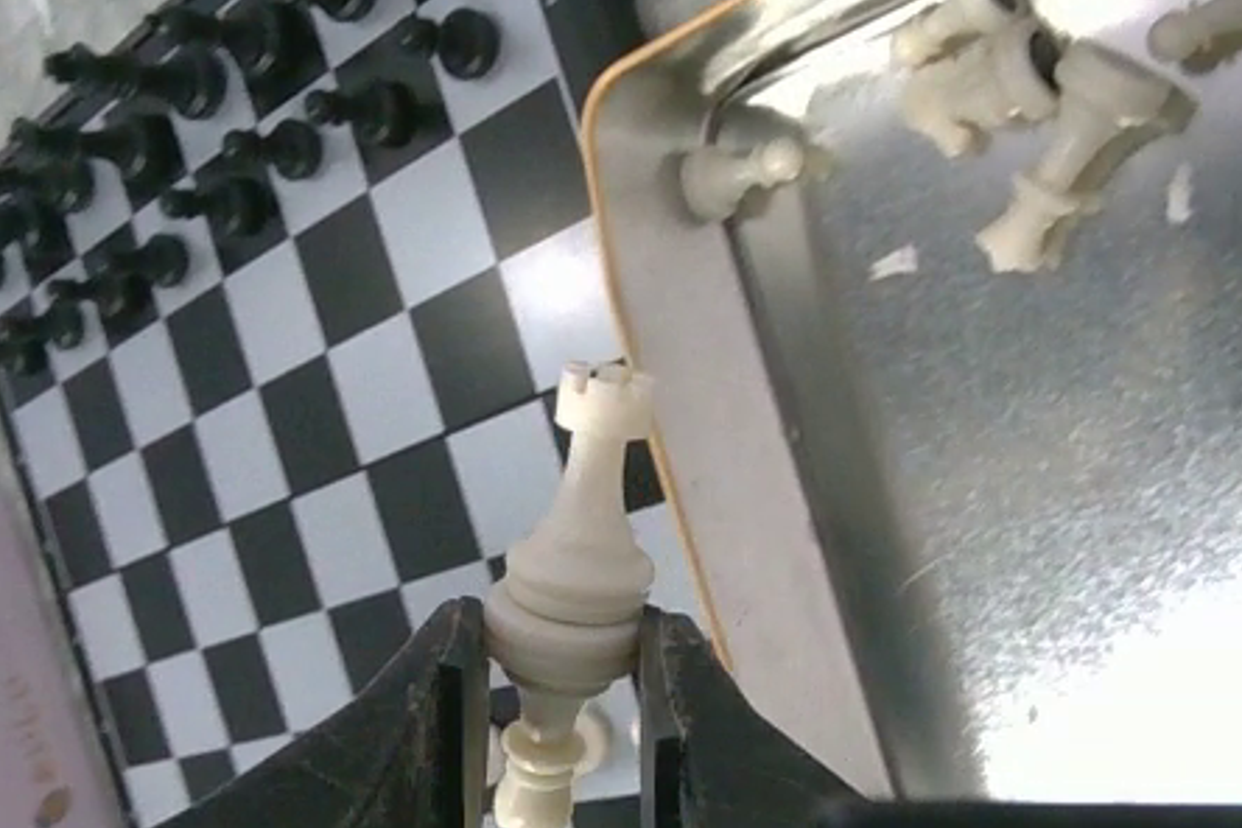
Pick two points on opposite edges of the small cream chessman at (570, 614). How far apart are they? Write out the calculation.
Real span ≈ 1.9 cm
Edge pixels: (486, 595), (636, 630)
Span in pixels = sqrt((636 - 486)^2 + (630 - 595)^2) = 154 px
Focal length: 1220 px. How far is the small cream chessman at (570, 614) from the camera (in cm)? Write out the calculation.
Distance = focal length * real span / span in pixels = 1220 * 1.9 / 154 = 15.1 cm
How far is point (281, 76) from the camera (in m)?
0.311
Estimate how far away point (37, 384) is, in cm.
40.5
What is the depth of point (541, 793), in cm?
14.9
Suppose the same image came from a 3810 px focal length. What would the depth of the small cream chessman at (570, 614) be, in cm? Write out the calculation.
Distance = focal length * real span / span in pixels = 3810 * 1.9 / 154 = 47.0 cm
